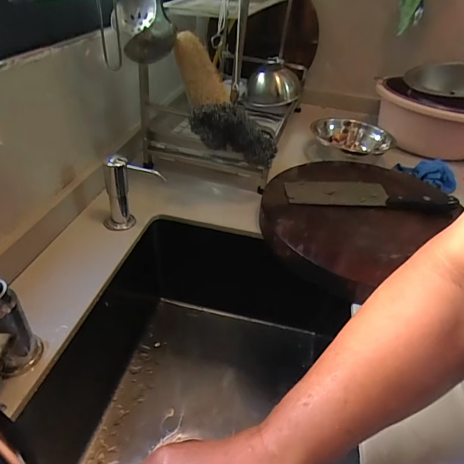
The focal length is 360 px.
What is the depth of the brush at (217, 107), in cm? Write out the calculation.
Edges: (175, 40), (269, 168)
Physical size parallel to the image plane ≈ 25.8 cm
Apparent size = √((269 − 175)² + (168 − 40)²) = 159 px
Depth = focal length × physical size / apparent size = 360 × 25.8 / 159 = 58.4 cm
